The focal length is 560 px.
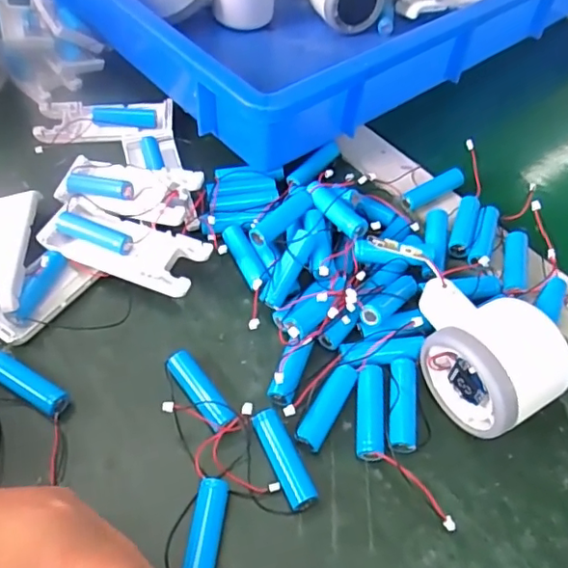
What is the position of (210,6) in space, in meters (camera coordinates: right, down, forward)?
(-0.069, -0.260, 0.514)

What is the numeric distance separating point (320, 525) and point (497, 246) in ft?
0.708

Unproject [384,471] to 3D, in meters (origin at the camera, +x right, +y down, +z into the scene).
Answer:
(0.052, 0.097, 0.297)

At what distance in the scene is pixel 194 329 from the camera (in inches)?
13.44

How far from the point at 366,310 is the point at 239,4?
1.063ft

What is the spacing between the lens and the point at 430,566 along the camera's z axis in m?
0.271

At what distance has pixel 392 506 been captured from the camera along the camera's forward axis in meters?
0.286

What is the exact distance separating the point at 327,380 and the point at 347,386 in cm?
1.2

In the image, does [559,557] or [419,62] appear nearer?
[559,557]

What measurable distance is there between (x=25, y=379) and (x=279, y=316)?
0.476ft

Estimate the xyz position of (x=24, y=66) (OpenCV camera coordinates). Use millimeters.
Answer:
(-219, -185, 464)

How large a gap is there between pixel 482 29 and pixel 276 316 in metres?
0.285

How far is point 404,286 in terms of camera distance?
34.7 cm

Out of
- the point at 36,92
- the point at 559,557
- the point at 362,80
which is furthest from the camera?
the point at 36,92

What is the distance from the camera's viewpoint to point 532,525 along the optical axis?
0.283m

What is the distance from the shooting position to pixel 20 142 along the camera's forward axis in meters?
0.440

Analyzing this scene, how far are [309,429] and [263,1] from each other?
1.260 feet

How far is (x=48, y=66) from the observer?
46.7 centimetres

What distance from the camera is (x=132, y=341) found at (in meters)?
0.333

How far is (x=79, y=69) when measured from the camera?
46.7 centimetres

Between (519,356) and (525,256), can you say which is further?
(525,256)

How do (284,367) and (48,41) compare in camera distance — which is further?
(48,41)

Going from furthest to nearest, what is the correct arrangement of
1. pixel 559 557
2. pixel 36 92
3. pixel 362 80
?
1. pixel 36 92
2. pixel 362 80
3. pixel 559 557
